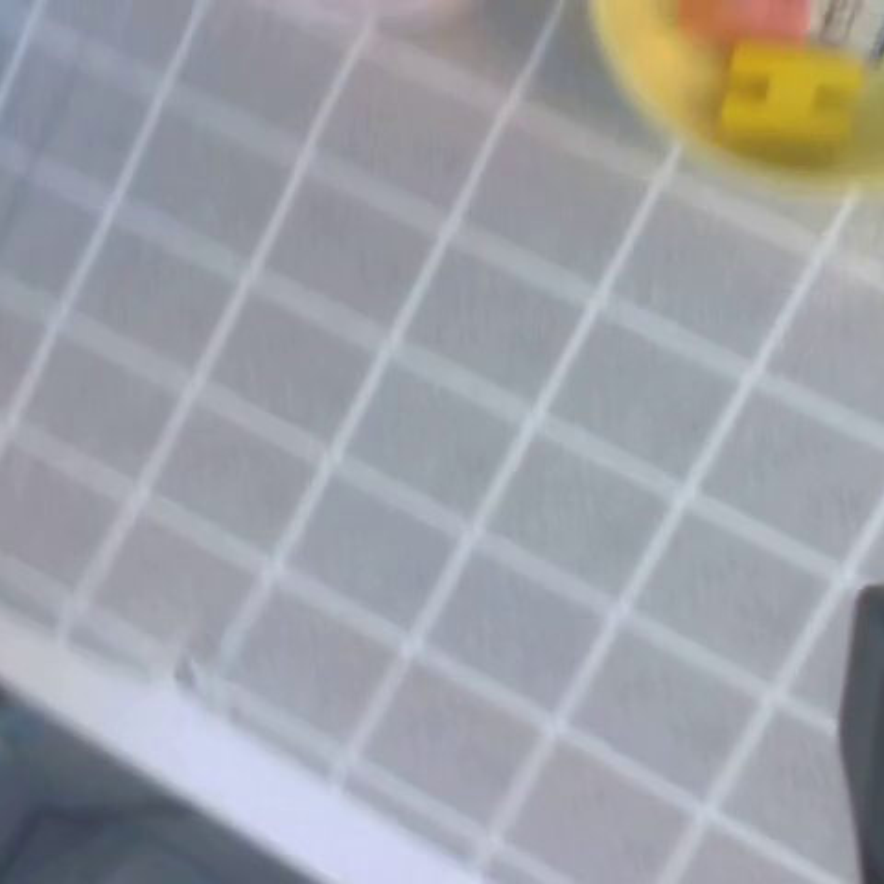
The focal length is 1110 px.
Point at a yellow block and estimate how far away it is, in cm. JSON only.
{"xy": [792, 96], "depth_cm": 29.2}
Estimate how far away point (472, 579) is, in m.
0.323
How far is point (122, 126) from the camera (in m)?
0.336
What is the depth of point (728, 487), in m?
0.310
